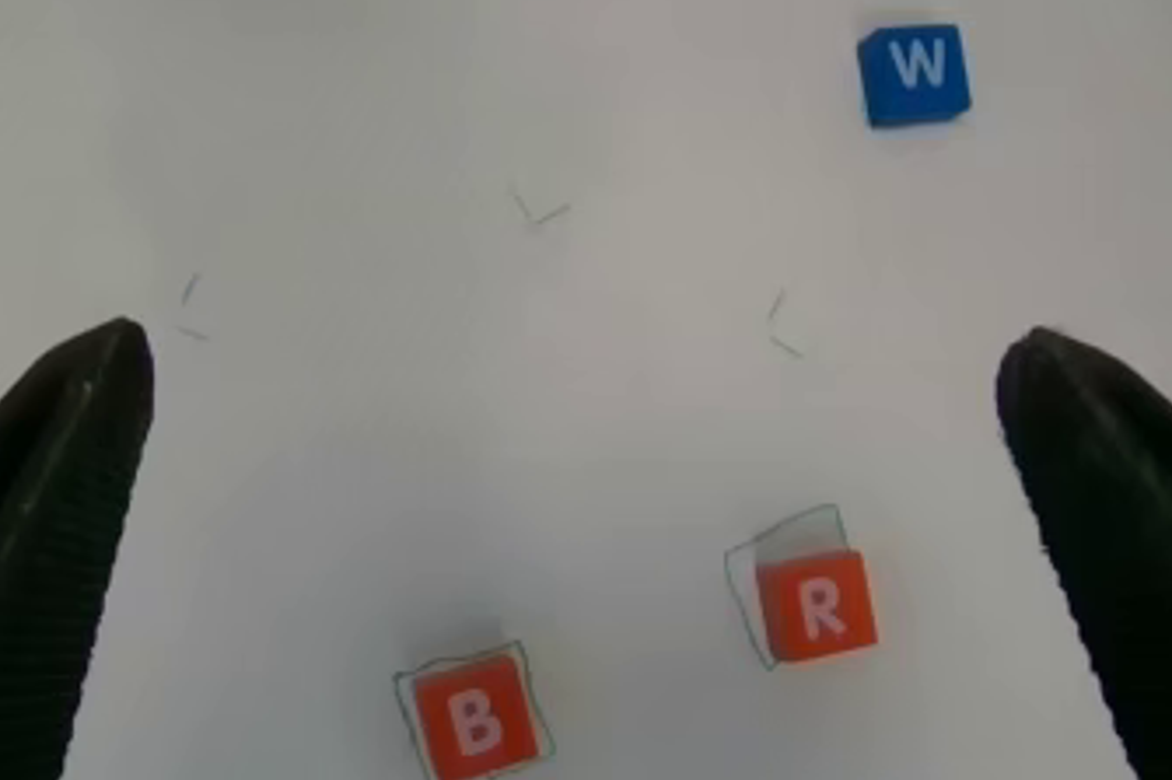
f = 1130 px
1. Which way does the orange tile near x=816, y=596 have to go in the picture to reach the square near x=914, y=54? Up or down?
Up
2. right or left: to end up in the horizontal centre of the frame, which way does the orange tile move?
Left
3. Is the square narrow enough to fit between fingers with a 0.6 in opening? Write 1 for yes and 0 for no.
0
